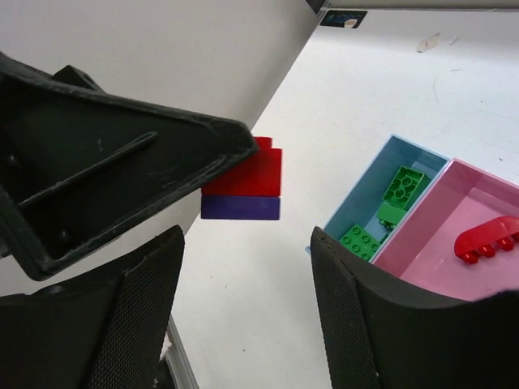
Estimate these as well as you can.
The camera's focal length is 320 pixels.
Prompt: If the arm adds an item to the left end of the row formed by the red lego brick at column 498, row 232 and the purple brick at column 216, row 207, which one does it go next to, the purple brick at column 216, row 207 or the red lego brick at column 498, row 232?
Response: the purple brick

Prompt: A person stands in front of the camera, facing it. Which of their hands, left or right, is nearer to the red lego brick at column 498, row 232?
Response: left

